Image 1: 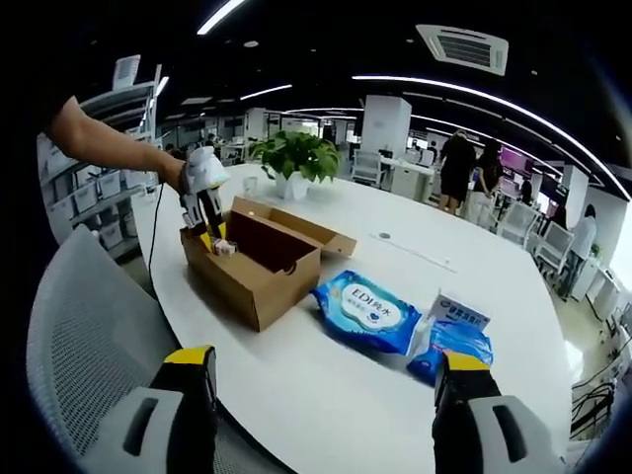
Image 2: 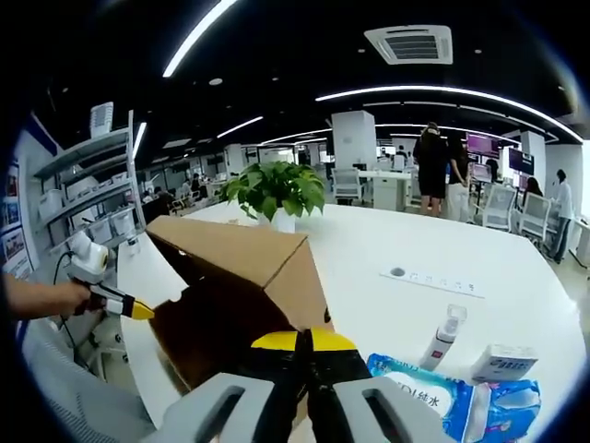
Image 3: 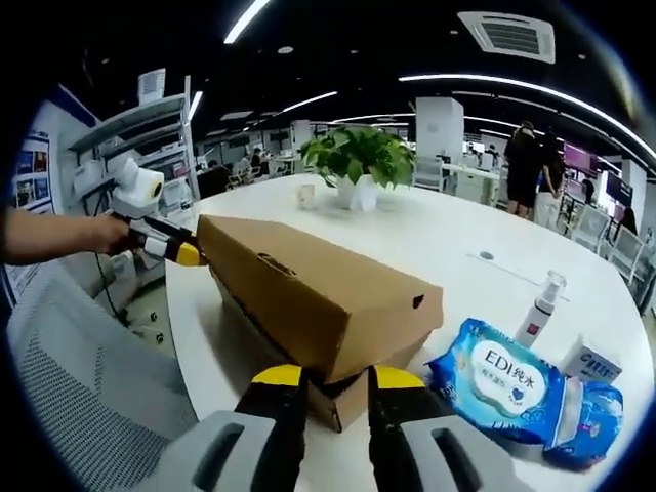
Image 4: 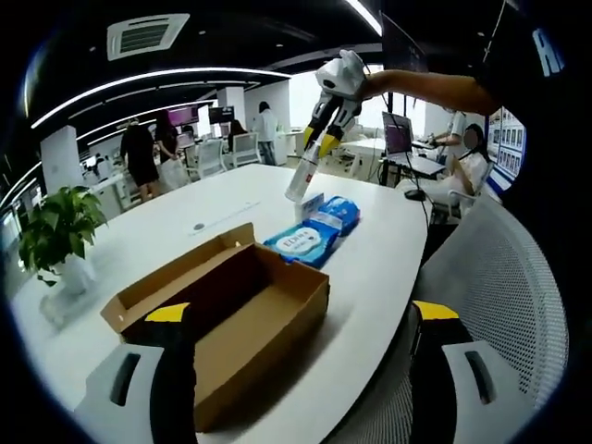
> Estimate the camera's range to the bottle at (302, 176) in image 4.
Approx. 0.35 meters
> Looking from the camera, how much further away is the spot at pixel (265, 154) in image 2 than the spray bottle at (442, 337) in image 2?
Approx. 5.71 meters
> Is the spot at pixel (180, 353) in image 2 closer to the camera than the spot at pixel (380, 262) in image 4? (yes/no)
Yes
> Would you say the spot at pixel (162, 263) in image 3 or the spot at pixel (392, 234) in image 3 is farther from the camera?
The spot at pixel (162, 263) in image 3
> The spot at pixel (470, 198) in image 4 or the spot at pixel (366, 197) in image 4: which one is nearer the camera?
The spot at pixel (366, 197) in image 4
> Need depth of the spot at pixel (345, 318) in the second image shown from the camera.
Approx. 0.35 meters
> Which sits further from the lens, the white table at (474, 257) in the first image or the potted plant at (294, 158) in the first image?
The potted plant
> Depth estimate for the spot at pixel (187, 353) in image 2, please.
Approx. 0.26 meters
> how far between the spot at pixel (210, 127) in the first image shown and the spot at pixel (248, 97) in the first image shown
Approx. 1.49 meters
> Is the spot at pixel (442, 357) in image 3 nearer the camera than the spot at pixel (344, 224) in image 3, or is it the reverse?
The spot at pixel (442, 357) in image 3
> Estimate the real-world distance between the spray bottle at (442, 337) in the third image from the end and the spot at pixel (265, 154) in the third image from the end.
Approx. 6.53 meters
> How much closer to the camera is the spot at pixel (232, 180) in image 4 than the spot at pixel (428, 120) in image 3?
3.17 meters
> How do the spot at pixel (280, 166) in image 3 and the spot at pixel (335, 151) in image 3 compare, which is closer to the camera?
The spot at pixel (335, 151) in image 3
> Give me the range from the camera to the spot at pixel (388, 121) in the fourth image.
Approx. 0.83 meters
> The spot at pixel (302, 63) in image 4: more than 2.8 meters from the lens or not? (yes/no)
Yes
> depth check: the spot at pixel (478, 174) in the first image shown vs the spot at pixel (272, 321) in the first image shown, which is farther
The spot at pixel (478, 174) in the first image shown
